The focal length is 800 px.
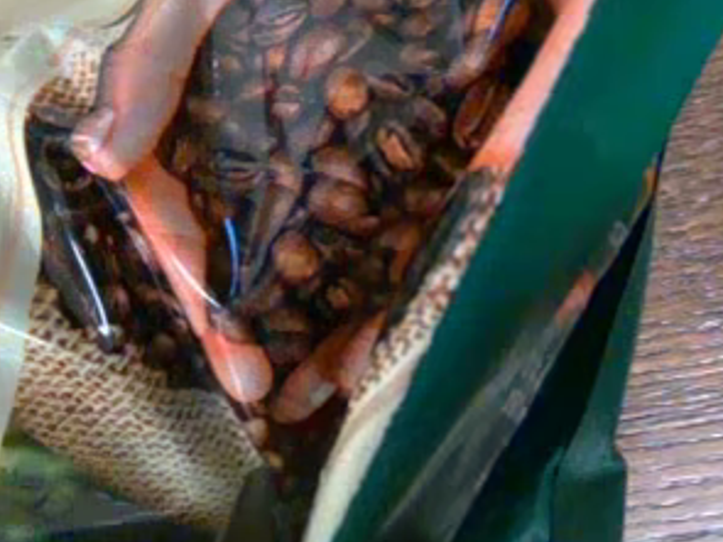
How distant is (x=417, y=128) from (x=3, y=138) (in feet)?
0.218

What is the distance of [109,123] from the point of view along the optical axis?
11.7 cm

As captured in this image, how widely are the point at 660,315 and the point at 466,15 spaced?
0.159 feet

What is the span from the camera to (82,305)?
4.78 inches

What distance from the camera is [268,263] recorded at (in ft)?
0.361

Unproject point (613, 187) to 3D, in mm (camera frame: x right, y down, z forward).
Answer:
(34, -11, 106)

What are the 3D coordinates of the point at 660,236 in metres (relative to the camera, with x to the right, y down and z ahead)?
(0.041, -0.005, 0.109)

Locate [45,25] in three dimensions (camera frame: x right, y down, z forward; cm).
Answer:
(-5.3, -4.1, 12.8)

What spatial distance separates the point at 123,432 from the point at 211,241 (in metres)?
0.034

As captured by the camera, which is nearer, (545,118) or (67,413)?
(545,118)

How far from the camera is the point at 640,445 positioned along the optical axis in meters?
0.112

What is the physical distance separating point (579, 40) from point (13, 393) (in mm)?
101

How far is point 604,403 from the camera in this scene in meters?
0.111

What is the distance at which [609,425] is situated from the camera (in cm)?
11.2

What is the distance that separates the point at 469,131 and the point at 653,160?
0.026 meters

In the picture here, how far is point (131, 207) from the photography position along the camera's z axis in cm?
11.6

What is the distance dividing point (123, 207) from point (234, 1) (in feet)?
0.112

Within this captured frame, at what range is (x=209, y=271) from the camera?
11.2 centimetres

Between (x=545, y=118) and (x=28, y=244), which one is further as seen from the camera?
(x=28, y=244)

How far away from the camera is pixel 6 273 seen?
4.96 inches
